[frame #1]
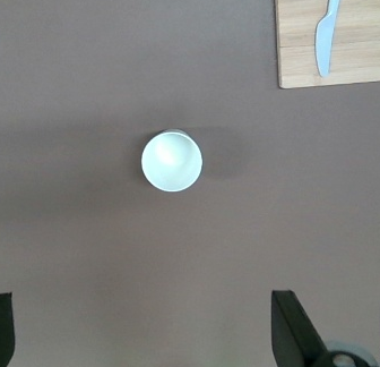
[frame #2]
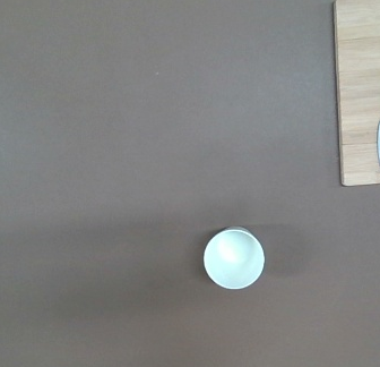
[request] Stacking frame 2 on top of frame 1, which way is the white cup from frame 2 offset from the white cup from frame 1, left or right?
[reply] Right.
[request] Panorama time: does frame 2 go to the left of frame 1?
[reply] Yes.
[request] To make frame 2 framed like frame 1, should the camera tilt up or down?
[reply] Down.
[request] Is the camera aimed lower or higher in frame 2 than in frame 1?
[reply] Higher.
